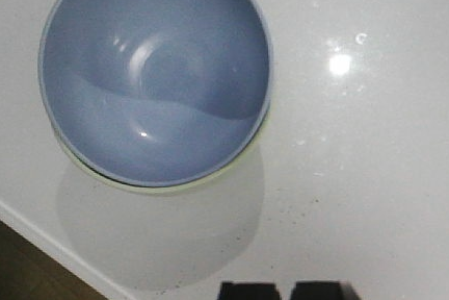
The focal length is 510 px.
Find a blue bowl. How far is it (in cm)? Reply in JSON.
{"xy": [156, 64], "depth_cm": 35.5}
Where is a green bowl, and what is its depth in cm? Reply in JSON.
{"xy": [243, 145], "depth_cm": 29.0}
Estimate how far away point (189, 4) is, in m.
0.325
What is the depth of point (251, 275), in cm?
32.8
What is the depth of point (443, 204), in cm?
34.2
